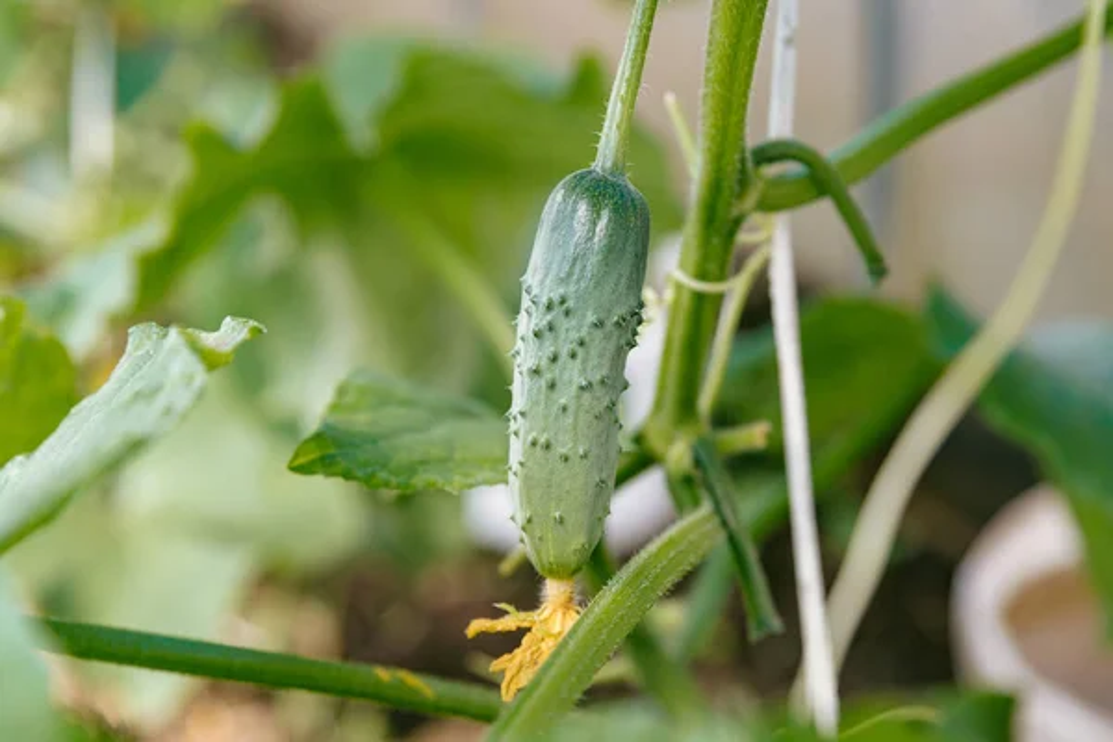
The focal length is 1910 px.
[request] Looking at this photo, is the cucumber leaf seen at [405, 438] or the cucumber seen at [574, 366] farther from where the picture was taken?
[reply] cucumber leaf
[request] Between the plant stem seen at [271, 670] and the yellow flower seen at [537, 637], how far is it (meters)?
[reply] 0.063
[request] Is the plant stem seen at [271, 670] at less than 0.7 m from the camera? Return a boolean.
[reply] True
[request] Which one is less deep in the scene, point [715, 221] or point [603, 379]?
[reply] point [603, 379]
